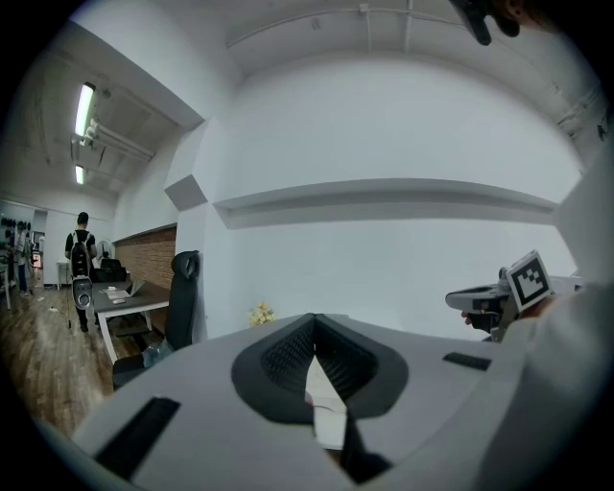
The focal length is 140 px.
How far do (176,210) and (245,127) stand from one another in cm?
92.4

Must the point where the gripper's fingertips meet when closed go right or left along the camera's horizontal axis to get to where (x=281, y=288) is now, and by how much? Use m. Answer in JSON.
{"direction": "left", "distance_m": 0.170}

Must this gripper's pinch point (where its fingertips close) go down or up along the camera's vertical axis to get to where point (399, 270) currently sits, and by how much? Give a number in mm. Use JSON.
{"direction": "down", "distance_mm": 77}

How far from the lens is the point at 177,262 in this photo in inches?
26.96

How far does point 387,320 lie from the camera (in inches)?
25.82

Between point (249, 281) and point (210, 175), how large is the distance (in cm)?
75.0

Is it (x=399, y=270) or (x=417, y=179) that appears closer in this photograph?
(x=417, y=179)

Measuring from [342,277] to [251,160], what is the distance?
0.854 metres

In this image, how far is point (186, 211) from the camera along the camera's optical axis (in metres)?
0.862

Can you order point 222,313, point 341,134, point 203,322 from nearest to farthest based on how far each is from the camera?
point 341,134, point 203,322, point 222,313

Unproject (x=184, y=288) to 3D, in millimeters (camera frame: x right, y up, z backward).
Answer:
(-672, -230, -622)

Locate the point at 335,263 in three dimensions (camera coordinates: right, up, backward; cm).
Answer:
(13.8, -9.4, -75.4)

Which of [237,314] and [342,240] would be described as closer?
[342,240]

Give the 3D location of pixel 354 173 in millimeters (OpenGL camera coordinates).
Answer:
(206, 331, -603)

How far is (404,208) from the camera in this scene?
0.684 m

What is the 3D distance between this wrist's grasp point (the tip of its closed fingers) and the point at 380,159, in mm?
728

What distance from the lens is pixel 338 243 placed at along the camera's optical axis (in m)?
0.760

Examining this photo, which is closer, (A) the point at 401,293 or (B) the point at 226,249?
(A) the point at 401,293

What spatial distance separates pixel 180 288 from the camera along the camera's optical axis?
633mm

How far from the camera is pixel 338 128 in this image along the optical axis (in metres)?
0.644

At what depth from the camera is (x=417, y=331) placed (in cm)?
60.4

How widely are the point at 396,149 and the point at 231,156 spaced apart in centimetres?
98.6

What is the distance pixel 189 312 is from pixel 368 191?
1138mm

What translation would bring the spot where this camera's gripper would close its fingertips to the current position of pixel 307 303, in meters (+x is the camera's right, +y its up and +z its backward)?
(-0.018, -0.269, -0.661)

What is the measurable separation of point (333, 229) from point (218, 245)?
74.2 centimetres

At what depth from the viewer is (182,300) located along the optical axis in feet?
1.984

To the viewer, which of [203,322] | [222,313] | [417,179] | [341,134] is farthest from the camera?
[222,313]
